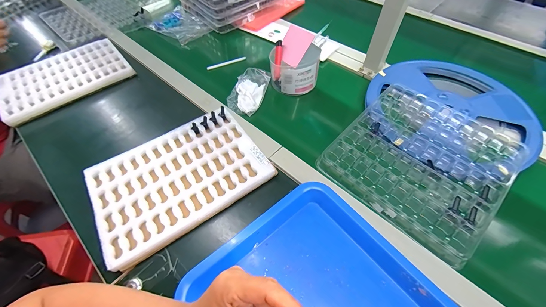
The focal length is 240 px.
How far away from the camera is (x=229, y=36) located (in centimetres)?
74.5

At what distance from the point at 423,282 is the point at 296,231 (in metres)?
0.170

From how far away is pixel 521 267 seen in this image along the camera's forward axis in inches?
25.96

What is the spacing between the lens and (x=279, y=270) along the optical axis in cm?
33.4

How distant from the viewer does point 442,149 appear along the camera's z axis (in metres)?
0.420

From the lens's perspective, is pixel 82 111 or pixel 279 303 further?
pixel 82 111

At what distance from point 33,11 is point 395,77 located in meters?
1.169

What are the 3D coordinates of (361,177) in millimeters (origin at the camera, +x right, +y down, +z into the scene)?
(151, 41, 409)

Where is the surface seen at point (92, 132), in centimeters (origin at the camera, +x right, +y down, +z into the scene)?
(-37.1, -4.3, 49.1)

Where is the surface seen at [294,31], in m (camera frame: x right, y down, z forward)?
(0.048, -0.269, 0.526)

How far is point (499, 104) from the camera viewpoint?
49.8cm

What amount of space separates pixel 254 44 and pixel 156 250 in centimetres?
68.3

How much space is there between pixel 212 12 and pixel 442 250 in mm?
751

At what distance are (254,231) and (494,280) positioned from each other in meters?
0.831

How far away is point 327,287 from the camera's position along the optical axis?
0.322 metres

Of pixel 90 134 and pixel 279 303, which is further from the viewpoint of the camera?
pixel 90 134

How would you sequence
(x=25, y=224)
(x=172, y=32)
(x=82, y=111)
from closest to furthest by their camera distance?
(x=82, y=111)
(x=172, y=32)
(x=25, y=224)

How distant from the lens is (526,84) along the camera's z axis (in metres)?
0.895

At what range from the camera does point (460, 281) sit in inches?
12.99

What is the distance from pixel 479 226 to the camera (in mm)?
343

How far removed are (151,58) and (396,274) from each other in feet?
2.199

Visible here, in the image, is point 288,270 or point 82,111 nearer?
point 288,270

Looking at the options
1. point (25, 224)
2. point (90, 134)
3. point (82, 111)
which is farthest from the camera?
point (25, 224)
